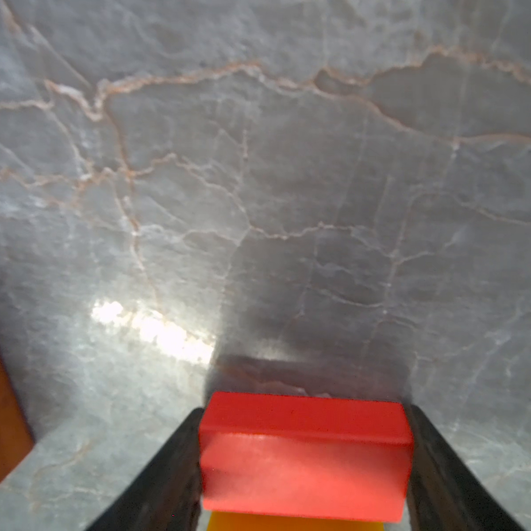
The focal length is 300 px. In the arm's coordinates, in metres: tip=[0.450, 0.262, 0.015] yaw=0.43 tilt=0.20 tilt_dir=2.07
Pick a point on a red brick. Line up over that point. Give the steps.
Red brick: at (305, 470)
Where the gripper would land: (299, 430)
Offset right in the image: about 0.001 m
Offset up in the image: about 0.000 m
Image right, in the arm's axes = (cos(yaw), sin(yaw)) = (cos(0.43), sin(0.43)) = (0.909, 0.417)
Image up, in the arm's axes = (-sin(yaw), cos(yaw)) = (-0.417, 0.909)
Move = offset right * image right + offset up * image up = 0.001 * (0.909, 0.417) + 0.000 * (-0.417, 0.909) = (0.001, 0.000) m
Target = tip + move = (0.450, 0.262) + (0.001, 0.000) = (0.451, 0.262) m
Length of the move = sqrt(0.001^2 + 0.000^2) = 0.001 m
Already lined up (within 0.02 m)? 0.001 < 0.02, so yes
